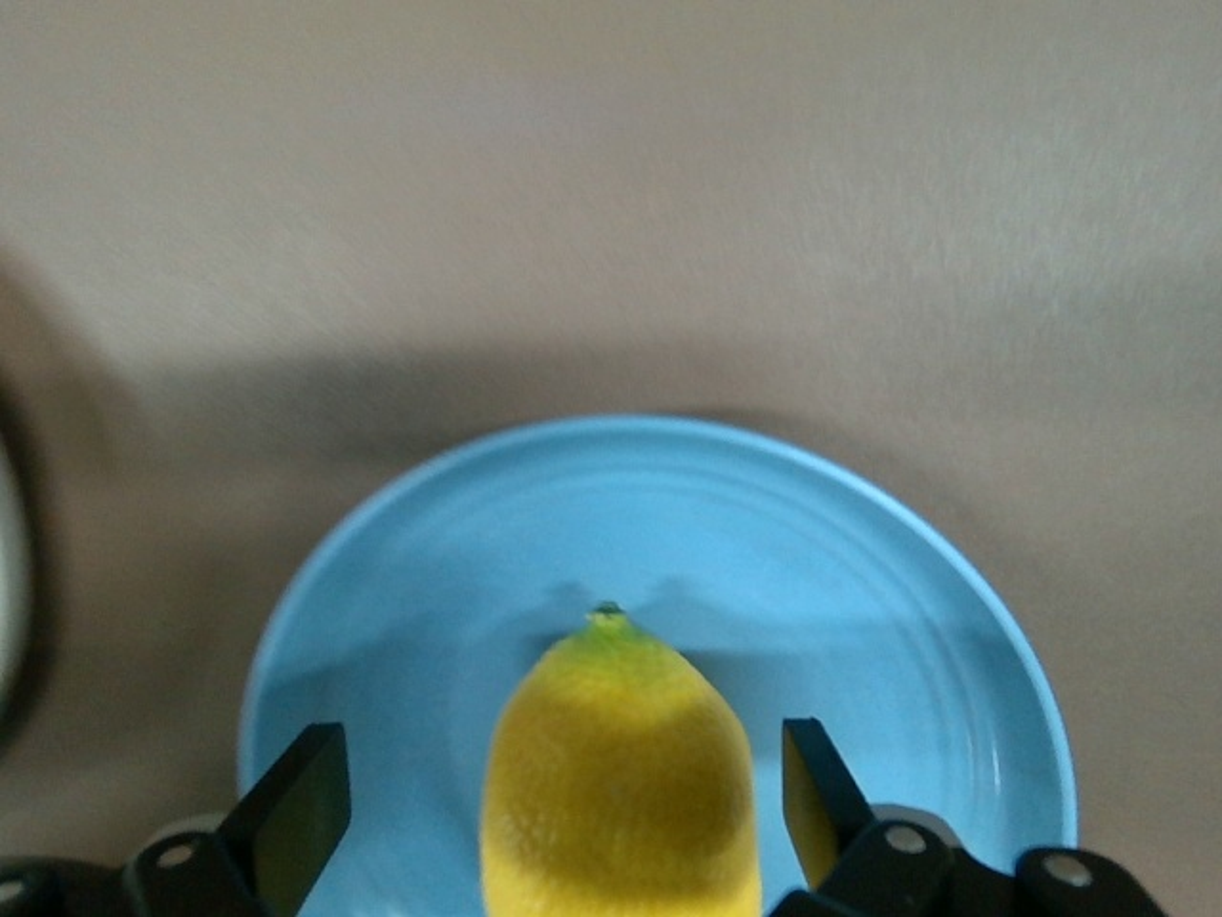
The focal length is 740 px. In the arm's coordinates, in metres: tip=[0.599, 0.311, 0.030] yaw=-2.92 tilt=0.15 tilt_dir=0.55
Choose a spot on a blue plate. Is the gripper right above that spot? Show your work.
Blue plate: pixel (804, 591)
Spot straight below the gripper: (567, 730)
Gap right in the image ≈ 0.054 m
Gap up in the image ≈ 0.023 m
Image right, in the arm's axes = (cos(yaw), sin(yaw)) = (cos(-2.92), sin(-2.92)) = (-0.976, -0.220)
Image up, in the arm's axes = (-sin(yaw), cos(yaw)) = (0.220, -0.976)
Move = gap right × image right + gap up × image up = 0.054 × (-0.976, -0.220) + 0.023 × (0.220, -0.976) = (-0.048, -0.034) m
Goal = tip + move = (0.599, 0.311) + (-0.048, -0.034) = (0.551, 0.277) m
Length of the move = √((-0.048)² + (-0.034)²) = 0.059 m
Lined up (within 0.02 m)? 0.059 ≥ 0.02, so no
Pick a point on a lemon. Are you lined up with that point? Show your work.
Lemon: pixel (617, 812)
Spot straight below the gripper: (567, 730)
Gap right in the image ≈ 0.015 m
Gap up in the image ≈ -0.003 m
Image right, in the arm's axes = (cos(yaw), sin(yaw)) = (cos(-2.92), sin(-2.92)) = (-0.976, -0.220)
Image up, in the arm's axes = (-sin(yaw), cos(yaw)) = (0.220, -0.976)
Move = gap right × image right + gap up × image up = 0.015 × (-0.976, -0.220) + (-0.003) × (0.220, -0.976) = (-0.015, 0.000) m
Goal = tip + move = (0.599, 0.311) + (-0.015, 0.000) = (0.584, 0.311) m
Length of the move = √((-0.015)² + 0.000²) = 0.015 m
Lined up (within 0.02 m)? 0.015 < 0.02, so yes
